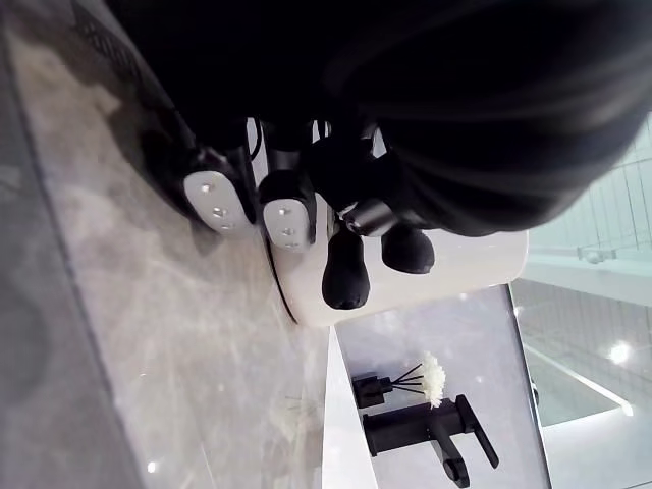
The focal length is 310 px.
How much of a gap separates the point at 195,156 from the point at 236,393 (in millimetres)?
70

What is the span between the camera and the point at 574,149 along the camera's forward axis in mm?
50

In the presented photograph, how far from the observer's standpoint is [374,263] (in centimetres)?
16.4

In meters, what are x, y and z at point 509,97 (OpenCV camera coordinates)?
(0.026, -0.024, 0.047)

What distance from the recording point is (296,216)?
0.308 feet

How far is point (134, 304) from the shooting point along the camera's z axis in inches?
2.37

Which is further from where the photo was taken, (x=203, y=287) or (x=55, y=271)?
(x=203, y=287)

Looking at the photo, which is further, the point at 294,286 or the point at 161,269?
the point at 294,286

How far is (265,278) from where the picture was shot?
140 mm

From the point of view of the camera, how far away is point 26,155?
4.3 cm

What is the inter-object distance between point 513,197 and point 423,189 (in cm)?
1.7

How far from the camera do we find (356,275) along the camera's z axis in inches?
4.28

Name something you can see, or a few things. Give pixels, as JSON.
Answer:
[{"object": "black angular faucet", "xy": [428, 433]}]

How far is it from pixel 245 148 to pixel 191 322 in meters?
0.048

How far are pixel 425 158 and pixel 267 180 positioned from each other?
4.7 cm

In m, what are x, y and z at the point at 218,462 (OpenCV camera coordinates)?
(-0.030, 0.052, 0.078)

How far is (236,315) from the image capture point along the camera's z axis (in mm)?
105

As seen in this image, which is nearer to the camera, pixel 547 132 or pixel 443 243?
pixel 547 132
